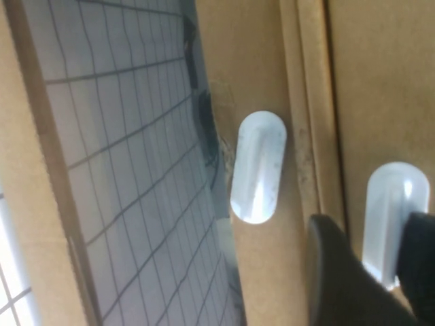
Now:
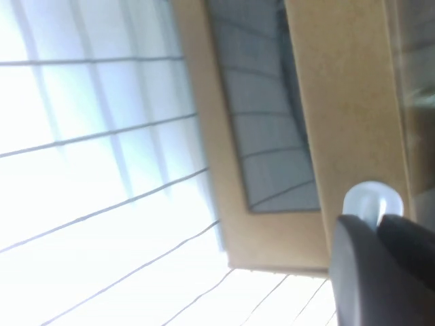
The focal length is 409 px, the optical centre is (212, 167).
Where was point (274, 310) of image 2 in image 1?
out of view
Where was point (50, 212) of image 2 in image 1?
out of view
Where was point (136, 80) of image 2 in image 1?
out of view
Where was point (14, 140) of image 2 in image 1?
out of view
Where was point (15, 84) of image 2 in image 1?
out of view
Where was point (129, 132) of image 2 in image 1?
out of view
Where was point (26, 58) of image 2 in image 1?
out of view
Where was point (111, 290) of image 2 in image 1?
out of view
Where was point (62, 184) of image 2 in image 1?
out of view
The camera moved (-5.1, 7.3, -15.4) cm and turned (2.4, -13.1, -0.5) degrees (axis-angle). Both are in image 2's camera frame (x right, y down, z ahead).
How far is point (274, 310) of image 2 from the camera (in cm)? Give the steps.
Same point in image 1: out of view, so can't triangulate
Depth by eye ≈ 41.6 cm
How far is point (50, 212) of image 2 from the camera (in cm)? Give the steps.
Same point in image 1: out of view, so can't triangulate
Depth by eye ≈ 23.8 cm
